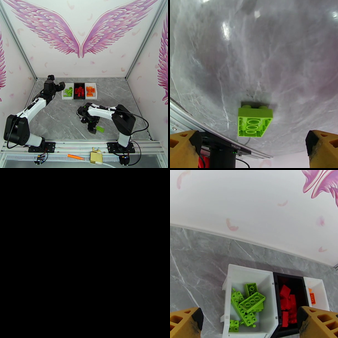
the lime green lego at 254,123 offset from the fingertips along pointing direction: 3.1 cm
